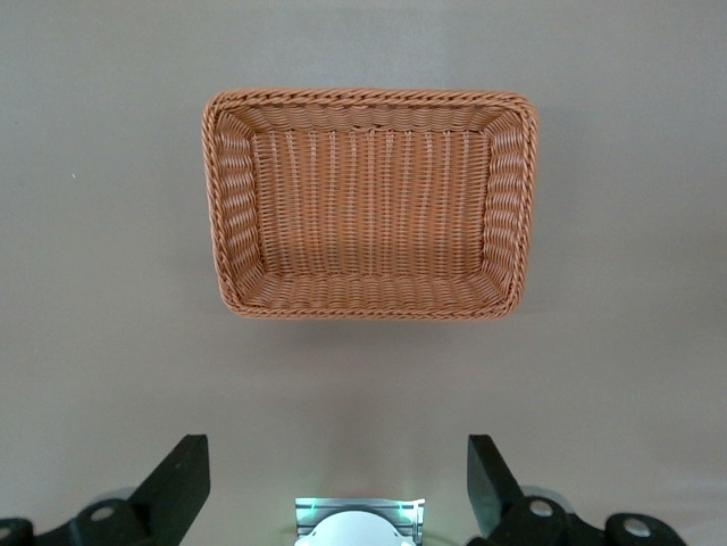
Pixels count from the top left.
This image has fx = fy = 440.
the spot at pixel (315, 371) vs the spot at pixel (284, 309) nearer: the spot at pixel (284, 309)
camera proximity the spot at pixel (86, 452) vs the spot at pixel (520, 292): the spot at pixel (520, 292)
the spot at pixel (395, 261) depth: 544 millimeters
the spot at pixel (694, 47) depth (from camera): 478 millimeters
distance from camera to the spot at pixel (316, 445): 625 millimeters
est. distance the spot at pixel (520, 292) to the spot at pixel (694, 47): 326 millimeters
